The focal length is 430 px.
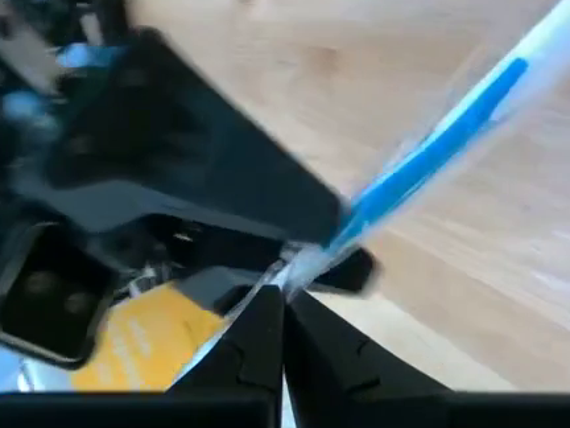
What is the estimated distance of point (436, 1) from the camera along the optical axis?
17.8cm

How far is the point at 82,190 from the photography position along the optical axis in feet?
0.356

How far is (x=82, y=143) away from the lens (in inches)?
4.29

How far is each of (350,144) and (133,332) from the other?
0.246 meters

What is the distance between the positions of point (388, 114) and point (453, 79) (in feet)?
0.123

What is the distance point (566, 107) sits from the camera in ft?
0.515

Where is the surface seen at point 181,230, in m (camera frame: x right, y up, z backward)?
(-0.041, -0.006, -0.164)

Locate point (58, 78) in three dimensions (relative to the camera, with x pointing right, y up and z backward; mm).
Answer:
(-66, 40, -119)

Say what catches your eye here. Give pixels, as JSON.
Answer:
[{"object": "blue-and-white toothbrush", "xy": [446, 130]}]

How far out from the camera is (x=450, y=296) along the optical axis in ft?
0.745

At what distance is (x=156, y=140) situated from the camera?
11.1cm

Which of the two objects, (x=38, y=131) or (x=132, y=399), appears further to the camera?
(x=38, y=131)

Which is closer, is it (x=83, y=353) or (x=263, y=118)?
(x=83, y=353)

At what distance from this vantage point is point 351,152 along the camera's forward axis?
24.6 centimetres

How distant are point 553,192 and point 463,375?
11.9cm

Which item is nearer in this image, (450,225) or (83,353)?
(83,353)

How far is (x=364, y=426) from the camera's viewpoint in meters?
0.053

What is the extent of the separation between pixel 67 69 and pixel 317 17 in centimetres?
14.8
